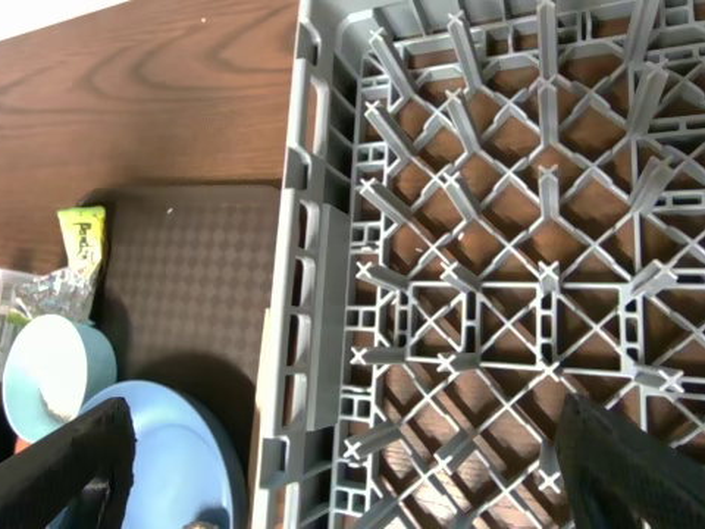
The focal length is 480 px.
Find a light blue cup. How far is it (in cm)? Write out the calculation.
Pixel: (62, 354)
Endpoints: (4, 411), (97, 330)
Apparent size = sqrt((97 - 4)^2 + (411 - 330)^2) = 123 px
True size ≈ 12.2 cm
Distance from the camera = focal length * true size / apparent size = 480 * 12.2 / 123 = 47.6 cm
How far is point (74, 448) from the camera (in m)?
0.066
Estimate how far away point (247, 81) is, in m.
0.476
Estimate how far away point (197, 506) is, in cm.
40.8
